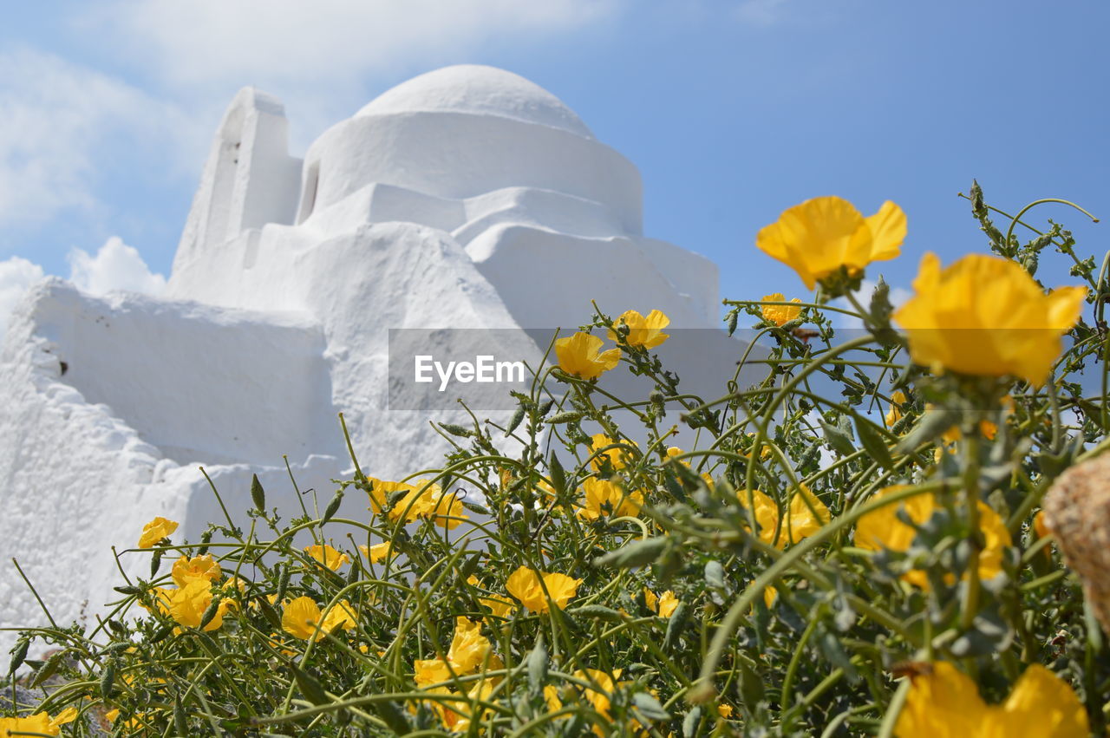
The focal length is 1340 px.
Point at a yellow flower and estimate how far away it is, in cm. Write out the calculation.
Position in the image: (987, 317)
Endpoints: (898, 309), (1074, 324)
Apparent size = √((1074 − 898)² + (324 − 309)²) = 177 px
True size ≈ 6.5 cm
Distance = focal length × true size ÷ apparent size = 1340 × 6.5 ÷ 177 = 49.2 cm
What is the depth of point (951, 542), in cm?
49.6
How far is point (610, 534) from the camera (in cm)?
59.2
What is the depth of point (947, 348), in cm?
49.4
